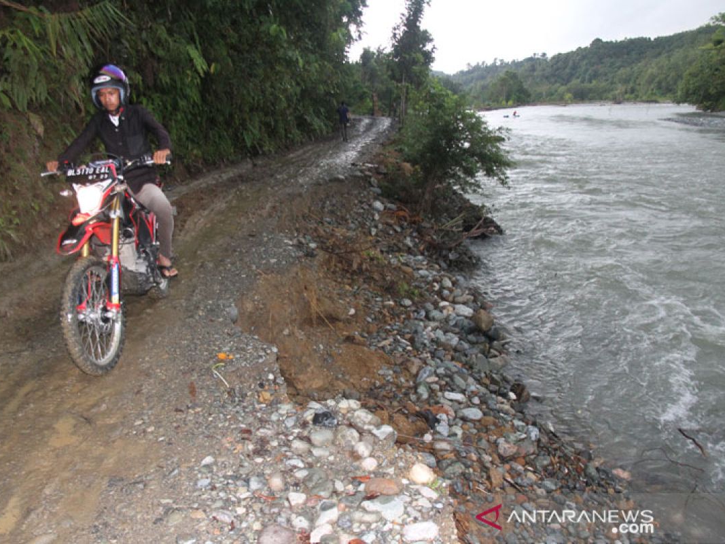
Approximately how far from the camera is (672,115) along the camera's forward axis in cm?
6274

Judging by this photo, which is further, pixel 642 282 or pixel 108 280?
pixel 642 282

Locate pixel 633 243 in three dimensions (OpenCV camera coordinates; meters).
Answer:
(7.08, -0.76, 11.67)

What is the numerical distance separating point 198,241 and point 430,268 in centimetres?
478

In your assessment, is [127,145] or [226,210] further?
[226,210]

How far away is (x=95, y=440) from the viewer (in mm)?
3108

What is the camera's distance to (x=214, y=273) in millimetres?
6040

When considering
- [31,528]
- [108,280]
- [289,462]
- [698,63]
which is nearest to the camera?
[31,528]

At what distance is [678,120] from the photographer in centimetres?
5244

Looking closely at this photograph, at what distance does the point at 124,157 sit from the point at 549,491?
17.0 feet

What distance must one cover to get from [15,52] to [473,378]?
7091 mm

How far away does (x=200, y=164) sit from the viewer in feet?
37.8

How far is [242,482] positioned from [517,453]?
106 inches

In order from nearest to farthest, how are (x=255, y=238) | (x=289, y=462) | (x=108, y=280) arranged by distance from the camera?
(x=289, y=462) → (x=108, y=280) → (x=255, y=238)

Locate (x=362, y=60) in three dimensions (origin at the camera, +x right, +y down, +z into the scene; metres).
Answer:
(-0.06, -22.05, 45.34)

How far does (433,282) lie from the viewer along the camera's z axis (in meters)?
8.64

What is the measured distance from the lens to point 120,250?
173 inches

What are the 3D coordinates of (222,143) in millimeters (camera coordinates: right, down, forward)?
(-4102, -3766, 12512)

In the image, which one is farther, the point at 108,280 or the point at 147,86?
the point at 147,86

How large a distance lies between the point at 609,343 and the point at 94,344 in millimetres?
7315

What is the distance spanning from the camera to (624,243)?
38.4 feet

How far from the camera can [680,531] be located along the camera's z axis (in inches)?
153

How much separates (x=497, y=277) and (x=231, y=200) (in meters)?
6.26
